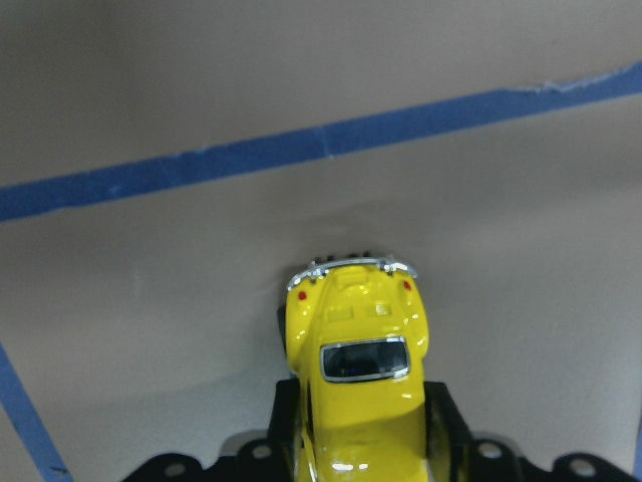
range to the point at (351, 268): 15.0 cm
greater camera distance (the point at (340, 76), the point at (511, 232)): the point at (511, 232)
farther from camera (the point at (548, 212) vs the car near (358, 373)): the point at (548, 212)
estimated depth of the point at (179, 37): 13.1 cm
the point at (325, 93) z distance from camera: 14.1 cm
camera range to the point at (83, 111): 13.6 cm
